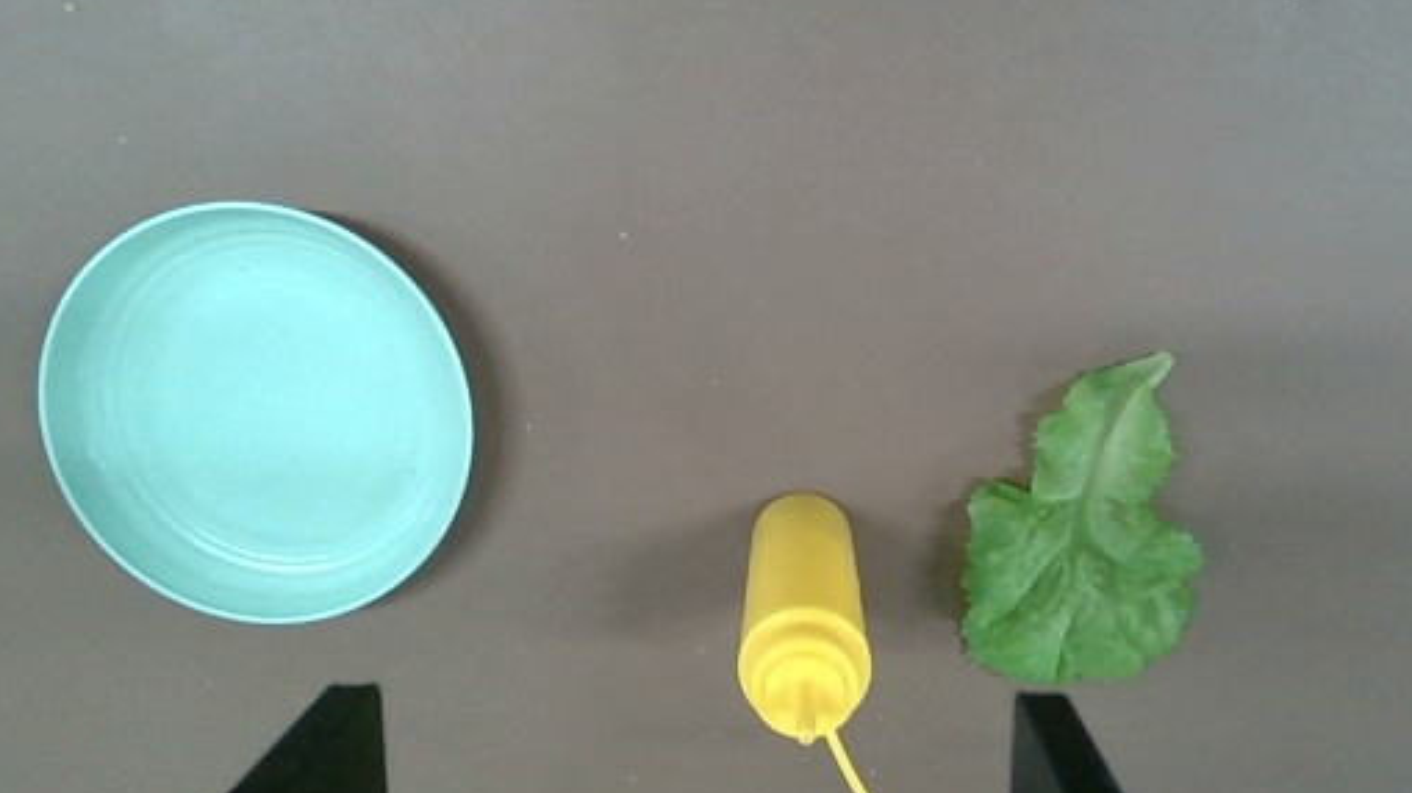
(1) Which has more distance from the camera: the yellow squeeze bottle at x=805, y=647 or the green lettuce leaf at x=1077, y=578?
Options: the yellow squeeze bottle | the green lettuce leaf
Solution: the green lettuce leaf
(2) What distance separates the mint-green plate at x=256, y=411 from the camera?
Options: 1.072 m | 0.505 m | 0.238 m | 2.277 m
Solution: 0.505 m
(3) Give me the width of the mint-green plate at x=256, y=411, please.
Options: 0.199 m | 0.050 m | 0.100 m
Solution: 0.199 m
